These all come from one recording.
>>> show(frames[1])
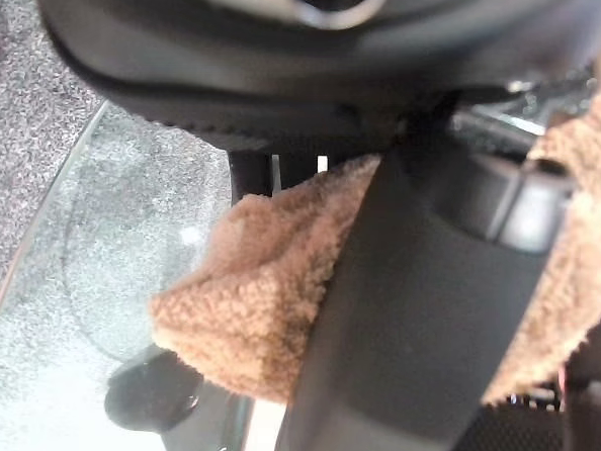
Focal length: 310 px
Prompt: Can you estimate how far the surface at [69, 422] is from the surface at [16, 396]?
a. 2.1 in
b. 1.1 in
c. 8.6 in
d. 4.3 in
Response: d.

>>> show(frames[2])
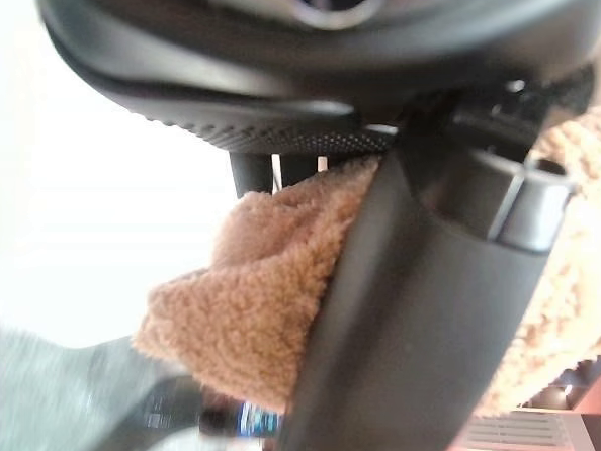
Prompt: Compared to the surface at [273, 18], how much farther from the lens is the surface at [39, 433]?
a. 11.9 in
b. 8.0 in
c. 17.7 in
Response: b.

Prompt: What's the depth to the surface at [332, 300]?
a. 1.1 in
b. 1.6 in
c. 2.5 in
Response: c.

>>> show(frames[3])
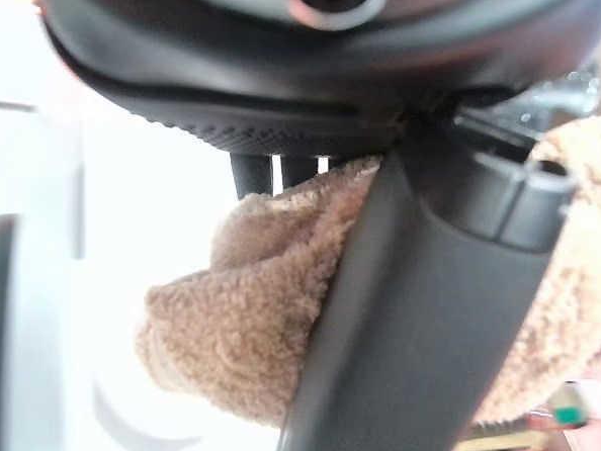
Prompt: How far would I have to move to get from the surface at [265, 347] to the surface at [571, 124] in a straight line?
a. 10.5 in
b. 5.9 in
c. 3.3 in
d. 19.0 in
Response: c.

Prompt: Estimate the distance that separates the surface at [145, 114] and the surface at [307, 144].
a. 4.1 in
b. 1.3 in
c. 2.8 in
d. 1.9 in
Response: b.

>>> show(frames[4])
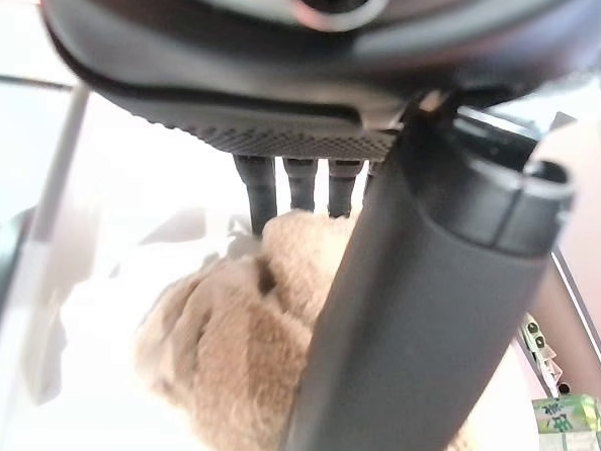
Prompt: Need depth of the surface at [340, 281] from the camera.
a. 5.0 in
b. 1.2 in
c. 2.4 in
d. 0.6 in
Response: c.

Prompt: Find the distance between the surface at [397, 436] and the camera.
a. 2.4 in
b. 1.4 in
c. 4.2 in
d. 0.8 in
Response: a.

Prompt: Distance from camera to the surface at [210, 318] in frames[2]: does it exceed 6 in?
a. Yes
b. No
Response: b.

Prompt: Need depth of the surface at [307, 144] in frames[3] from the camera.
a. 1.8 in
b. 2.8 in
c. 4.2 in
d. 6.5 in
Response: b.

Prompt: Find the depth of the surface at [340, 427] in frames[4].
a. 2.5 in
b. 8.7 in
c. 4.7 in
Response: a.

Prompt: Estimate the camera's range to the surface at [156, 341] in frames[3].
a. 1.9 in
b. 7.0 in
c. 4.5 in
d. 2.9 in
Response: d.

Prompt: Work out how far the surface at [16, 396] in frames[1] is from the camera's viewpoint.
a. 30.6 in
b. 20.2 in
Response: b.

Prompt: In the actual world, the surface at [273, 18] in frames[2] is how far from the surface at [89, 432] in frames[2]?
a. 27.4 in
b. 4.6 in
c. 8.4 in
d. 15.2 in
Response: d.

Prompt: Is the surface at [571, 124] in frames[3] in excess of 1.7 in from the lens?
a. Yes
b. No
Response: a.

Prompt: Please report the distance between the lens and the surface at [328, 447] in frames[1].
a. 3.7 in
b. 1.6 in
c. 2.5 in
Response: c.

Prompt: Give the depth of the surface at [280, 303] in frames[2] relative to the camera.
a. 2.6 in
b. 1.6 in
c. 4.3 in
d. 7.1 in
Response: a.

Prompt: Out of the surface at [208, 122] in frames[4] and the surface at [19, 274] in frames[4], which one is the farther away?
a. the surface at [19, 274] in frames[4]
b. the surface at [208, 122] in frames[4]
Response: a.

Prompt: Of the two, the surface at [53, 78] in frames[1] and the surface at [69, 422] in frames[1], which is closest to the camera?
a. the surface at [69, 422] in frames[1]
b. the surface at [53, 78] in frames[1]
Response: b.

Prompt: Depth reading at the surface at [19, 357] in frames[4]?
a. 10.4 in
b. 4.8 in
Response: b.

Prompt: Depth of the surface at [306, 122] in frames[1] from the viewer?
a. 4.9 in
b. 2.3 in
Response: b.

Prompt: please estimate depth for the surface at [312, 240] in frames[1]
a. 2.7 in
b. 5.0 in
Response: a.

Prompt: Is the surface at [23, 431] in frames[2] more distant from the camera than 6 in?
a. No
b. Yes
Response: b.

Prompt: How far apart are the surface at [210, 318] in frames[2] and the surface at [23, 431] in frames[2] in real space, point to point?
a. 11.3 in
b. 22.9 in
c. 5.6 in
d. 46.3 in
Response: a.

